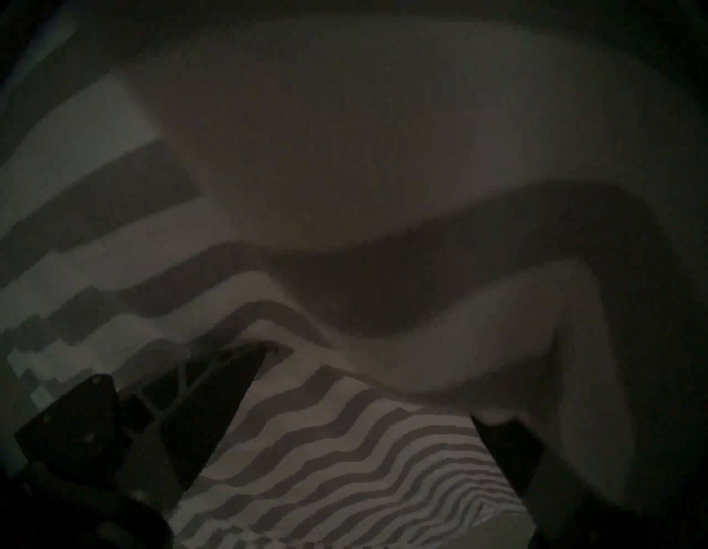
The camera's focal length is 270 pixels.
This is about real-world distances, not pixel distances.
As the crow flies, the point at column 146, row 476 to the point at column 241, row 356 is 0.05m.
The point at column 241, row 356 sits 0.10m from the camera.
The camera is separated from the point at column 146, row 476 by 0.05m.
